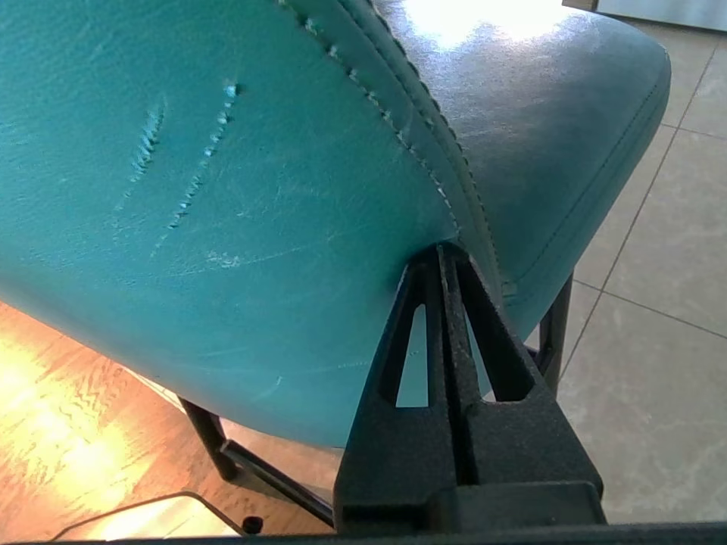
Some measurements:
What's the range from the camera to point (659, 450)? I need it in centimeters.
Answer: Looks like 72.1cm.
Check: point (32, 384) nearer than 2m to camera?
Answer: Yep.
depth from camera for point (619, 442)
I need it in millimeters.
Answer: It's about 738mm away.
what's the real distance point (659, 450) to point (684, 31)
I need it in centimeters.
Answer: 145.2cm
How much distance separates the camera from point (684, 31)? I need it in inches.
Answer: I'd say 59.5in.
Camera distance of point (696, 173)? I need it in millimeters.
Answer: It's 1099mm away.
